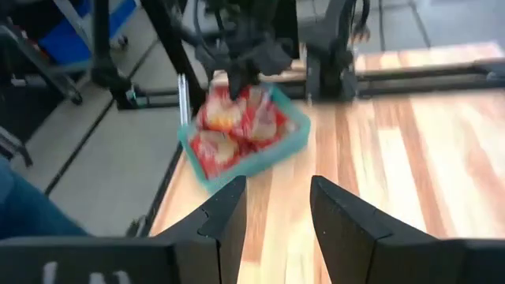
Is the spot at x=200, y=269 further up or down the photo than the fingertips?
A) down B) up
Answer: A)
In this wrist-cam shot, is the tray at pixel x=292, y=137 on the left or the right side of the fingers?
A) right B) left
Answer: A)
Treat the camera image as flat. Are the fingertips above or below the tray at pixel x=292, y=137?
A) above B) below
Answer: B)
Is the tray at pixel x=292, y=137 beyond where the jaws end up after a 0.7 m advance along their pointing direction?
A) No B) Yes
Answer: A)
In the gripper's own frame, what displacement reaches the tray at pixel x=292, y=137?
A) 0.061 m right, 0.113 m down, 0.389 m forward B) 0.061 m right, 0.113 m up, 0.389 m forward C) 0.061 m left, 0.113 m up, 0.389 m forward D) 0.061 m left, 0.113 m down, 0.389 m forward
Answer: A)
